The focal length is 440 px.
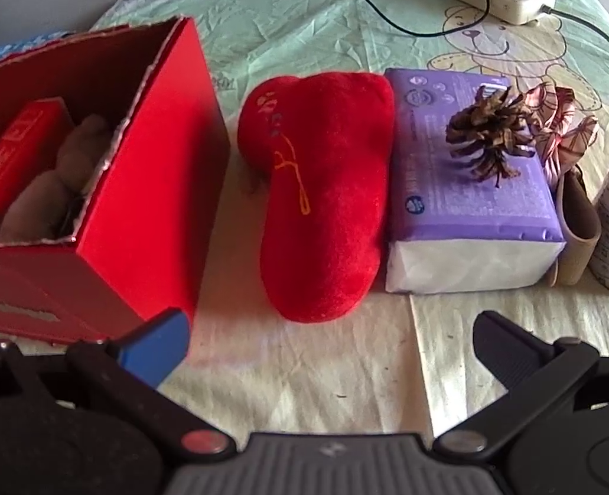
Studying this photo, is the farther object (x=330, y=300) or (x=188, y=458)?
(x=330, y=300)

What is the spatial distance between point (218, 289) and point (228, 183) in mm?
93

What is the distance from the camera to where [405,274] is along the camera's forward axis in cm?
24.3

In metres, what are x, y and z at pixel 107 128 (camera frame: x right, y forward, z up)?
(-0.158, 0.314, 0.090)

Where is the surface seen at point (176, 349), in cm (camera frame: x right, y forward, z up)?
(-3.8, 12.5, -3.1)

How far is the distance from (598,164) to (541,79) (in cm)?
11.7

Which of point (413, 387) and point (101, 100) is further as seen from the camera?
point (101, 100)

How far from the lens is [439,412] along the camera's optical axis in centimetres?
22.4

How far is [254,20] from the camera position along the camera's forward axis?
1.603 feet

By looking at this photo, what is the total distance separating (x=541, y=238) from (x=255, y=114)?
7.90 inches

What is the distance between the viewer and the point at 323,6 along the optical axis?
478 mm

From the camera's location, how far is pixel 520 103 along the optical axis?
0.191 m

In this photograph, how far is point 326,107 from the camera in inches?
9.06

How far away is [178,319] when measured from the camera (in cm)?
12.9

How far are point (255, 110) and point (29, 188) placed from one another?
16.7 cm

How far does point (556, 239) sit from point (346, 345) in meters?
0.134

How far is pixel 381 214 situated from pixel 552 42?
351 millimetres

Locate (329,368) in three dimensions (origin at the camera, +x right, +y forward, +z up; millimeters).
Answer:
(14, 250, -71)

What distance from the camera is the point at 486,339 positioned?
121 millimetres

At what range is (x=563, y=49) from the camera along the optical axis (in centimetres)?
38.4

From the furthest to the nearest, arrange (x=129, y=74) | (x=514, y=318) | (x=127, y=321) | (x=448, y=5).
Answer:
(x=448, y=5)
(x=129, y=74)
(x=514, y=318)
(x=127, y=321)

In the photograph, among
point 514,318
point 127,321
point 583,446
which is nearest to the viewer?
point 583,446

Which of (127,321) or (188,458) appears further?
(127,321)
